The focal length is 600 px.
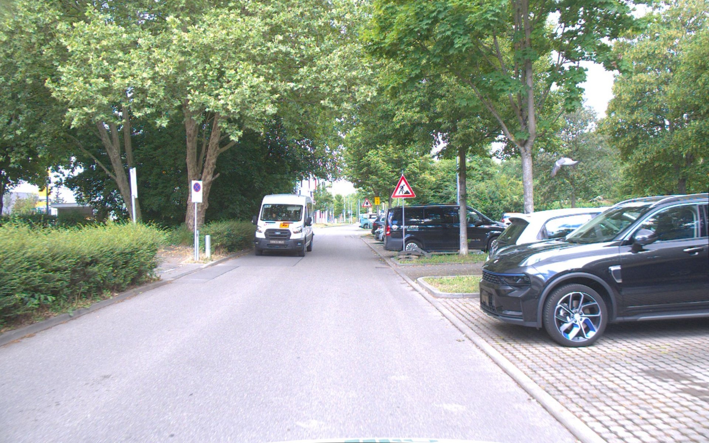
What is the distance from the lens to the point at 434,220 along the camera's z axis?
22.4 metres

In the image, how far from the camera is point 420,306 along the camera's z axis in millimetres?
10453

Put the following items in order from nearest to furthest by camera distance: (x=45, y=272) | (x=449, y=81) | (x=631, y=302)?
(x=631, y=302) → (x=45, y=272) → (x=449, y=81)

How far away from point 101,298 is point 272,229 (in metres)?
13.4

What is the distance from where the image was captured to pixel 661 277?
6901 mm

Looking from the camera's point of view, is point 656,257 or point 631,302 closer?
point 631,302

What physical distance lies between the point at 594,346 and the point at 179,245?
20859 millimetres

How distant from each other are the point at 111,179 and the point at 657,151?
38894 mm

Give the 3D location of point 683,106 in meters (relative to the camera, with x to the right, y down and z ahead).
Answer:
(17.76, -5.85, 32.79)

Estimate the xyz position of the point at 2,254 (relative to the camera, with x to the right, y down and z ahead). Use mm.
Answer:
(-4075, 392, 6794)

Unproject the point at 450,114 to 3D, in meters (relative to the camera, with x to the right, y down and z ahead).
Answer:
(2.54, -2.77, 16.76)

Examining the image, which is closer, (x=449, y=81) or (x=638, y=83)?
(x=449, y=81)

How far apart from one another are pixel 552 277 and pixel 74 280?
23.2 ft

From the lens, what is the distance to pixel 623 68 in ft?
40.3

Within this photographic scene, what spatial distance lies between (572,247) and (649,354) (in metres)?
1.43

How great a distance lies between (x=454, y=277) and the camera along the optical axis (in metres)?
14.4

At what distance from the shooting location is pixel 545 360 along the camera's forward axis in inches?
249

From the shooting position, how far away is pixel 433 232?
2242 centimetres

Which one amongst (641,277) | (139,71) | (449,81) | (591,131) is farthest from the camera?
(591,131)

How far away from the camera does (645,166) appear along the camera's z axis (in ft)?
132

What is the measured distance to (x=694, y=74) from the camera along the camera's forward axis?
30804 mm

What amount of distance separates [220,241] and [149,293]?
9.47 meters

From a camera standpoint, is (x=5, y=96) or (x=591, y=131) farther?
(x=591, y=131)
